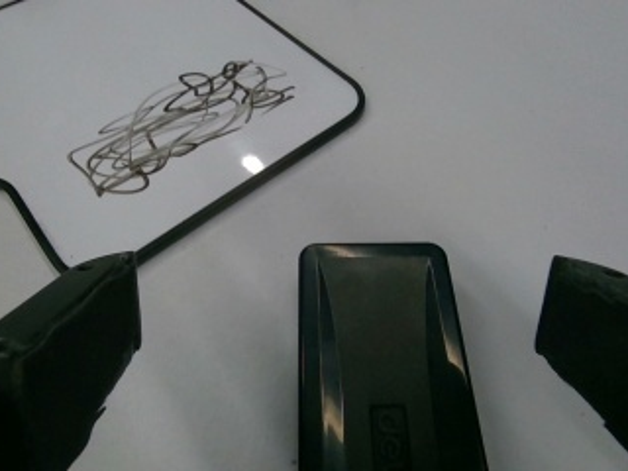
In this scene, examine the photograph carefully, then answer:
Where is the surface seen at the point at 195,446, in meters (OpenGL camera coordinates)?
(-0.038, -0.068, -0.135)

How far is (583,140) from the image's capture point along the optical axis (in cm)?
20.7

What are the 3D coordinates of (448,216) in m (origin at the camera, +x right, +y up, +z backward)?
(0.056, 0.008, -0.182)

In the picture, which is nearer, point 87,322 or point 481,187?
point 87,322

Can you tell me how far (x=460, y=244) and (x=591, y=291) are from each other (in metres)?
0.10

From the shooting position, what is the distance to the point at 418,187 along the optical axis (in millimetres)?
189

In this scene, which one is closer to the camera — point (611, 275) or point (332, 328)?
point (611, 275)

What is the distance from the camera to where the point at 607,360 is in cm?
7.6

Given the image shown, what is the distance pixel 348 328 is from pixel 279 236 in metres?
0.06

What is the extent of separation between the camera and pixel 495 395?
148 mm

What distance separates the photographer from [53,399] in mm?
59

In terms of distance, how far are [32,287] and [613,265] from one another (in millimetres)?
230

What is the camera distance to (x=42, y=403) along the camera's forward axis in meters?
0.06

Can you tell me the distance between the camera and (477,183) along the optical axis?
0.19m

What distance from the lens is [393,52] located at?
0.774ft

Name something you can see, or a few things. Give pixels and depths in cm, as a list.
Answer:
- black eraser [383,362]: 12.5 cm

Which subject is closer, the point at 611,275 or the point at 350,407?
the point at 611,275

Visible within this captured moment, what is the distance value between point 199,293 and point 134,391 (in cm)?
4.0
